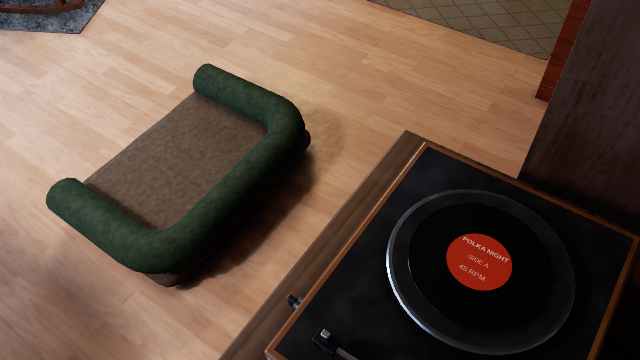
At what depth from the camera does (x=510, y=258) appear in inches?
23.85

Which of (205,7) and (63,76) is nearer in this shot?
(63,76)

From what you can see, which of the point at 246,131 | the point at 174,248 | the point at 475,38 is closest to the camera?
the point at 174,248

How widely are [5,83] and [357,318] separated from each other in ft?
7.890

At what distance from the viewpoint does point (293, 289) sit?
2.299ft

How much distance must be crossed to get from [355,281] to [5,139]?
2.049m

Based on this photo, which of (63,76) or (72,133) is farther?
(63,76)

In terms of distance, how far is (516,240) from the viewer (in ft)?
2.036

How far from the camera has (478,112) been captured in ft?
6.547

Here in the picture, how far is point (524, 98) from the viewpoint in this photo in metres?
2.027

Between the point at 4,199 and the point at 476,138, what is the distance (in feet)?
6.111

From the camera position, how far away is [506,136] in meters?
1.907

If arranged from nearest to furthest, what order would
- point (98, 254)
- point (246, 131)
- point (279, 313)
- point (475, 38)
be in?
point (279, 313), point (98, 254), point (246, 131), point (475, 38)

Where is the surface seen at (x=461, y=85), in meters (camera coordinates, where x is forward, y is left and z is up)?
(2.099, -0.614, 0.410)

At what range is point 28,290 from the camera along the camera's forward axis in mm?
1636

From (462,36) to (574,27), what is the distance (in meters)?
0.636

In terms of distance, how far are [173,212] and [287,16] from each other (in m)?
1.311

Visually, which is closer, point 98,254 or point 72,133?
point 98,254

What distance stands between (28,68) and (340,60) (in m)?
1.532

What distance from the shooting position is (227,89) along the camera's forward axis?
1.915m

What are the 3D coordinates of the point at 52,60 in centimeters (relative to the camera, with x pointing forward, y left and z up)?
(240.1, 132.8, 59.3)

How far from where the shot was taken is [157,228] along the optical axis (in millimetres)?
1629

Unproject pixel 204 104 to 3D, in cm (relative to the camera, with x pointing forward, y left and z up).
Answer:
(198.3, 47.4, 31.0)
